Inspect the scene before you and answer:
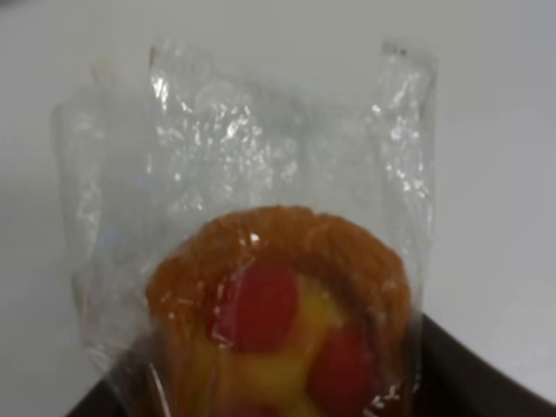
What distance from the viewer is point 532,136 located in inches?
6.37

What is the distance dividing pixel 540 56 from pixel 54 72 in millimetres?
147

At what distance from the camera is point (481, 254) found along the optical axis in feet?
0.497

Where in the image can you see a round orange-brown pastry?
(282, 314)

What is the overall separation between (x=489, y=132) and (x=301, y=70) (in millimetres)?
60

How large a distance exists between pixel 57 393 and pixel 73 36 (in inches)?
3.84

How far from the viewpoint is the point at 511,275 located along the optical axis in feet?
0.493

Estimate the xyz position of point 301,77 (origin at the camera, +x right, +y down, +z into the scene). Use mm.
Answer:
(7, -39, 161)

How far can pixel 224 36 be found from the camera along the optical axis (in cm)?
16.1

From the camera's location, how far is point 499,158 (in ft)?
0.523

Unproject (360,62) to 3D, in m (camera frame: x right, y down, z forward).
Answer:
(0.026, -0.044, 0.165)

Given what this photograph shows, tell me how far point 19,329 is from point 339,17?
0.412 ft

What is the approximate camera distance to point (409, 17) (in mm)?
168

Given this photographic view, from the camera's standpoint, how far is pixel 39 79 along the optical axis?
5.88 inches

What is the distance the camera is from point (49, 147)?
0.147 metres
